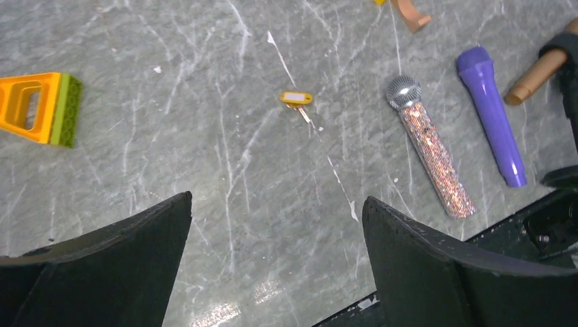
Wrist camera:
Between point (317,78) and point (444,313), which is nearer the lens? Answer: Point (444,313) is the nearer one.
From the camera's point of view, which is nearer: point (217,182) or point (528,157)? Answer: Point (217,182) is closer to the camera.
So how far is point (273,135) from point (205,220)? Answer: Roughly 158 mm in a straight line.
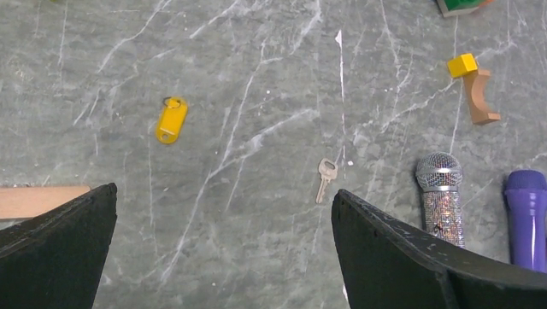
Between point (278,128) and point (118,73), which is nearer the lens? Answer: Point (118,73) is the nearer one.
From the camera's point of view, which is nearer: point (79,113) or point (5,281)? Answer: Point (5,281) is closer to the camera.
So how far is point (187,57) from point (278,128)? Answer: Roughly 123 mm in a straight line.
